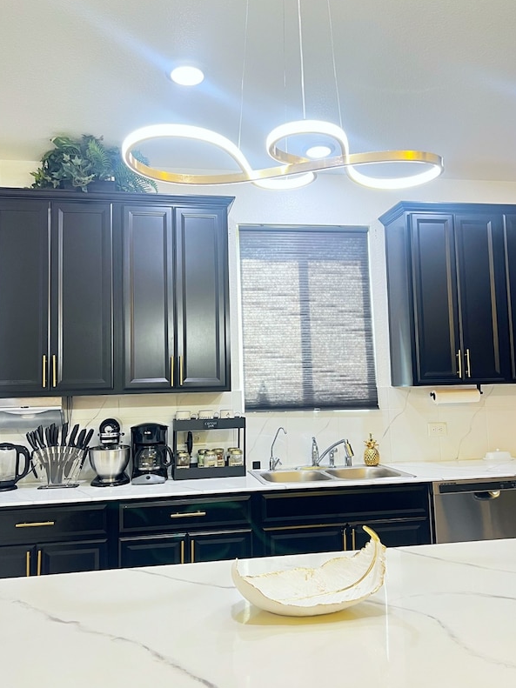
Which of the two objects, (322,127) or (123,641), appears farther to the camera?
(322,127)

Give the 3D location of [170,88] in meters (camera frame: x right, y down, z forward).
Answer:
(-0.42, -1.23, 2.70)

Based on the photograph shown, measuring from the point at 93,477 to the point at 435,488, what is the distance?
1.96m

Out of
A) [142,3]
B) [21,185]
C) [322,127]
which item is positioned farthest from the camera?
[21,185]

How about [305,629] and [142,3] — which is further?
[142,3]

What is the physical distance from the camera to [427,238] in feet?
11.6

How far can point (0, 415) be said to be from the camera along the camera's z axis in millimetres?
3110

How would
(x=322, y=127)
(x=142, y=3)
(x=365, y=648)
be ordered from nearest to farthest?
(x=365, y=648)
(x=322, y=127)
(x=142, y=3)

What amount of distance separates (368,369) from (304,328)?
20.4 inches

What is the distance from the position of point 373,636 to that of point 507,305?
2.93 m

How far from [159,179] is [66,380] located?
169 centimetres

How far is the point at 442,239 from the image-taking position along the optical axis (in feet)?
11.6

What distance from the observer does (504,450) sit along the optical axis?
153 inches

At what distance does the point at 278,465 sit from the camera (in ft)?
11.7

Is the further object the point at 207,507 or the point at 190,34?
the point at 207,507

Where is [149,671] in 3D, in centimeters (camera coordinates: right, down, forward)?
(-19, 57, 97)

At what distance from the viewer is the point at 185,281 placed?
10.6 feet

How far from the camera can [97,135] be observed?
312 centimetres

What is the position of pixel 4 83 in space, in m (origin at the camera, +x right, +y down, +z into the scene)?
(-1.18, -1.22, 2.61)

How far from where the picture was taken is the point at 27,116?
291cm

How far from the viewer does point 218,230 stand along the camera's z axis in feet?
10.8

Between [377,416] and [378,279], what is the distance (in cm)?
93

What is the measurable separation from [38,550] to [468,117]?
3.19m
